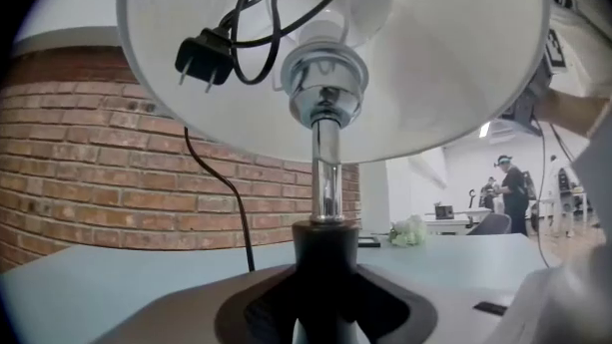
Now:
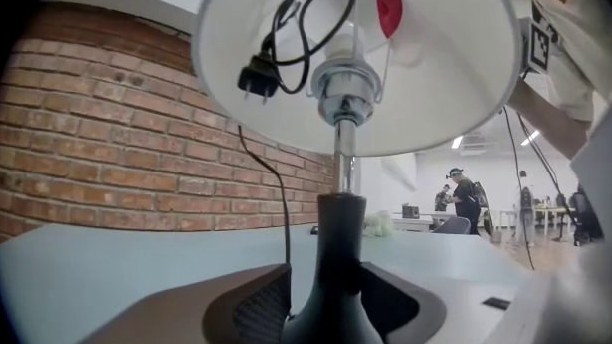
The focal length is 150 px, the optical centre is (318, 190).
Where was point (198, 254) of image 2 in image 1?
[214, 275]
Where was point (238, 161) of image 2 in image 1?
[256, 175]
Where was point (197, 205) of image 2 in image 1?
[217, 223]
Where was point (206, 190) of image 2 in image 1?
[225, 207]
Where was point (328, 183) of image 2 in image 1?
[353, 190]
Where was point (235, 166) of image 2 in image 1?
[253, 180]
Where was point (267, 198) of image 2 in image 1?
[289, 211]
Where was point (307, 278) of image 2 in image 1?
hidden
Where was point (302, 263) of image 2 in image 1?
hidden
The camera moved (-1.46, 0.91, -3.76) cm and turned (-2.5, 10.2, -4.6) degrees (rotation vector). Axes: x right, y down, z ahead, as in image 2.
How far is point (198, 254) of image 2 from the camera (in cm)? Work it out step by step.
Match in image 1: (214, 275)
Lens distortion: too large to triangulate
Depth by eye ≈ 24.4 cm
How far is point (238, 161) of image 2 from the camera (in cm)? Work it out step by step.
Match in image 1: (256, 175)
Lens distortion: too large to triangulate
Depth by eye ≈ 51.5 cm
